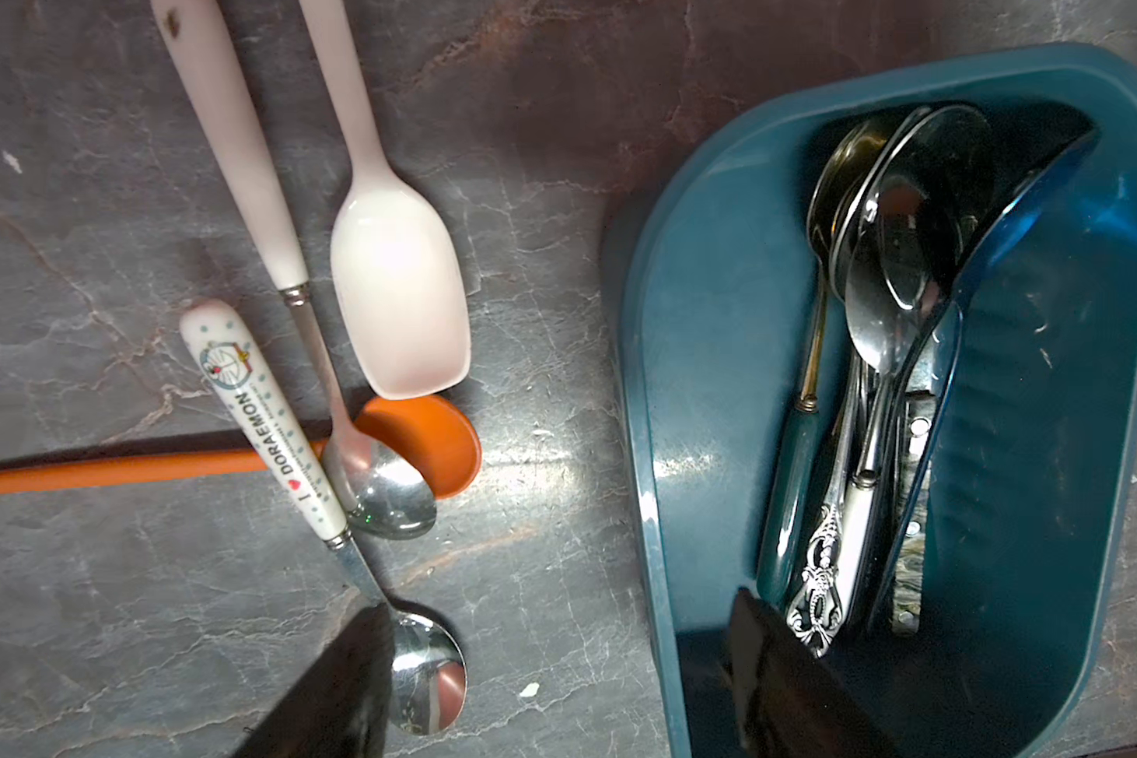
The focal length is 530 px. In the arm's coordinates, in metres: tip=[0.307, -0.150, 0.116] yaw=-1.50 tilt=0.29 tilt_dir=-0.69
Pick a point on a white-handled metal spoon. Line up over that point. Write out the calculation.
White-handled metal spoon: at (380, 486)
Going straight down, the gripper lands at: (508, 404)
Gap right in the image ≈ -0.044 m
Gap up in the image ≈ -0.019 m
Image right, in the arm's axes = (cos(yaw), sin(yaw)) = (cos(-1.50), sin(-1.50)) = (0.071, -0.997)
Image up, in the arm's axes = (-sin(yaw), cos(yaw)) = (0.997, 0.071)
Move = gap right * image right + gap up * image up = -0.044 * (0.071, -0.997) + (-0.019) * (0.997, 0.071) = (-0.022, 0.043) m
Target = tip + move = (0.307, -0.150) + (-0.022, 0.043) = (0.285, -0.107) m
Length of the move = sqrt((-0.022)^2 + 0.043^2) = 0.048 m
Lined up before the move (within 0.02 m)? 0.048 >= 0.02, so no
